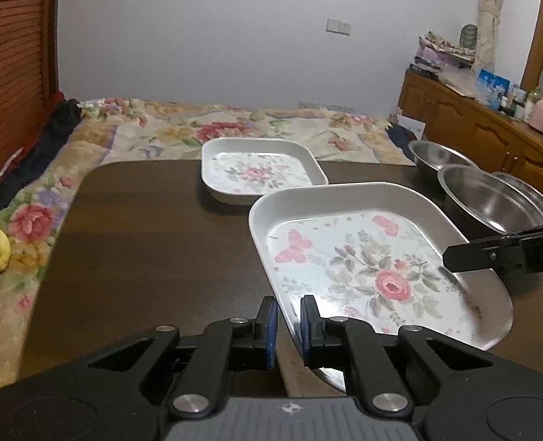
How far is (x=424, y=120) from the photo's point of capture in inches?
79.68

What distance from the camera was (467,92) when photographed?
1629mm

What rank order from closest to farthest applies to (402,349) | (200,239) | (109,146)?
(402,349), (200,239), (109,146)

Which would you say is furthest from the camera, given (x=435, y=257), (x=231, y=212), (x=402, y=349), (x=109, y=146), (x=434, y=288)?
(x=109, y=146)

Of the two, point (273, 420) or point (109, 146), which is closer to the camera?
point (273, 420)

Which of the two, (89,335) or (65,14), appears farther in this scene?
(65,14)

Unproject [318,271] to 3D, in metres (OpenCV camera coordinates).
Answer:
(0.027, 0.030, 0.193)

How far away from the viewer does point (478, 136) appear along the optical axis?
154.0 centimetres

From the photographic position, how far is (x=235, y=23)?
182.4 cm

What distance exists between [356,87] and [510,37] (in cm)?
118.5

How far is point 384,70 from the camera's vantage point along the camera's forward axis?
2158 mm

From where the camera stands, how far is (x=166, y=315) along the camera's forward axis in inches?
9.58

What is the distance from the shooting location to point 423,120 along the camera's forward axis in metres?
2.037

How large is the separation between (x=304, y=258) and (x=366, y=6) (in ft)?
7.497

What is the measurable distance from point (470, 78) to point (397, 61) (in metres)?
0.575

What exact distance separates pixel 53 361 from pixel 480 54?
2481 mm

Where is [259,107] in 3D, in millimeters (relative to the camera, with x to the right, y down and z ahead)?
(-91, -767, 2203)

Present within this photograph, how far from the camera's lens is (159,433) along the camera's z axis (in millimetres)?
50

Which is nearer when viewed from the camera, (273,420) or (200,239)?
(273,420)

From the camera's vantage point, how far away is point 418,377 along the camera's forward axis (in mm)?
73

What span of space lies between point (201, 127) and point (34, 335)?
1.132 meters

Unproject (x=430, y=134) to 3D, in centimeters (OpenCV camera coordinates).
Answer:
(102.8, -57.0, 197.5)

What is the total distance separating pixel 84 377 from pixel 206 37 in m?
2.165
